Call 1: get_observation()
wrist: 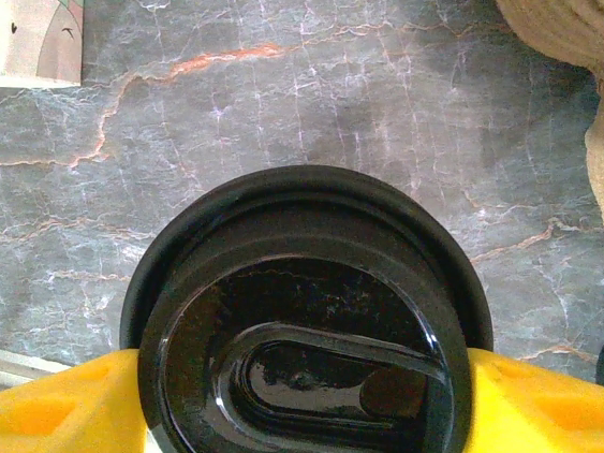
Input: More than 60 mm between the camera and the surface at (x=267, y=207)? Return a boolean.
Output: True
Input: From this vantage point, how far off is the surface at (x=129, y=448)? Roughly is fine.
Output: 82 mm.
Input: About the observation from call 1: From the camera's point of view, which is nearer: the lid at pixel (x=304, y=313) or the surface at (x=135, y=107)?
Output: The lid at pixel (x=304, y=313).
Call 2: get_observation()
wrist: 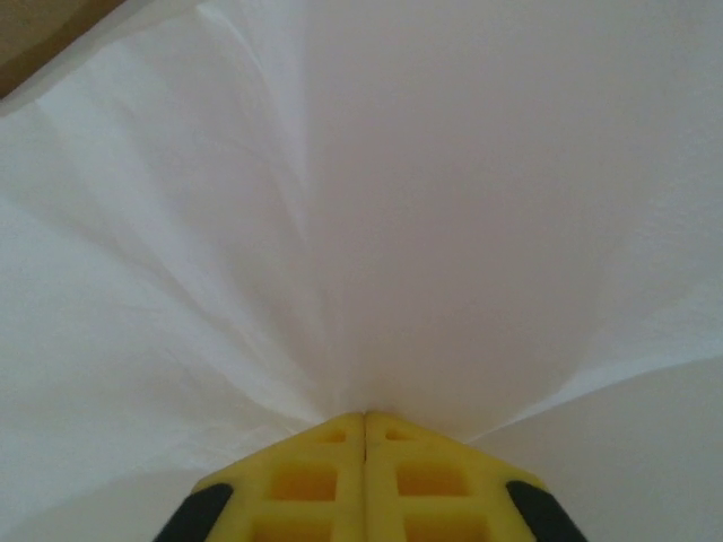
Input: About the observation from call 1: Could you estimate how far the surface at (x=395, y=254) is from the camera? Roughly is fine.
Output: 81 mm.
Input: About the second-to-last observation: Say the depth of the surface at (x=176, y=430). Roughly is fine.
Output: 93 mm.
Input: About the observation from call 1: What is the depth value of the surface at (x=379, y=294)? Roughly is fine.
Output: 84 mm.
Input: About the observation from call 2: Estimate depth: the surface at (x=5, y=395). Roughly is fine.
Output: 96 mm.
